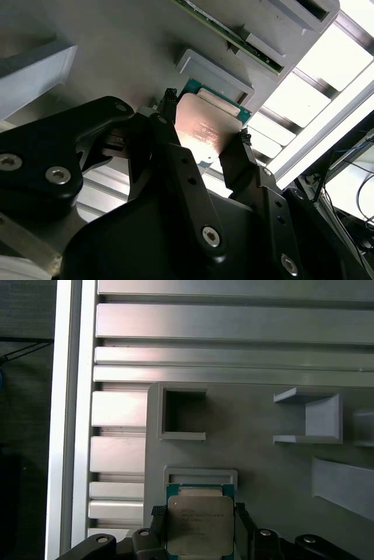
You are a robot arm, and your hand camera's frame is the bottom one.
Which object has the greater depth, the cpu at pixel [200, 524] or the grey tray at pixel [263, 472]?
The grey tray.
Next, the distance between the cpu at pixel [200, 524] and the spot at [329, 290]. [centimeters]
22.9 centimeters.
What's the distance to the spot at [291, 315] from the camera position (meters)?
0.207 meters.
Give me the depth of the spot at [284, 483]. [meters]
0.194 meters.
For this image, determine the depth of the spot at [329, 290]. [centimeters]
20.7 centimeters.
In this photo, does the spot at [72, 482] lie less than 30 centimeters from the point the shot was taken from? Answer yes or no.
Yes.
